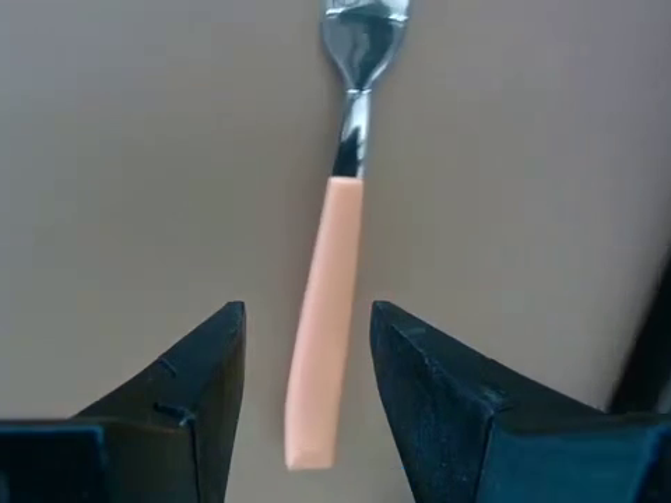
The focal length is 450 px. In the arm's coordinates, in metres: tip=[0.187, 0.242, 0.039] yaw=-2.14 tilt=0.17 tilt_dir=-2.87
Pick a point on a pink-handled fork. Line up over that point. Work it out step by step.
Pink-handled fork: pixel (329, 266)
Going straight down, the gripper lands at: (294, 249)
Offset right in the picture ≈ 0.009 m
Offset up in the picture ≈ 0.001 m
Picture right, in the arm's axes = (cos(yaw), sin(yaw)) = (cos(-2.14), sin(-2.14)) = (-0.539, -0.842)
Picture up, in the arm's axes = (-sin(yaw), cos(yaw)) = (0.842, -0.539)
Move = offset right × picture right + offset up × picture up = 0.009 × (-0.539, -0.842) + 0.001 × (0.842, -0.539) = (-0.004, -0.008) m
New position = tip + move = (0.187, 0.242) + (-0.004, -0.008) = (0.183, 0.234) m
Length of the move = √((-0.004)² + (-0.008)²) = 0.009 m
Lined up before the move (within 0.02 m)? 0.009 < 0.02, so yes
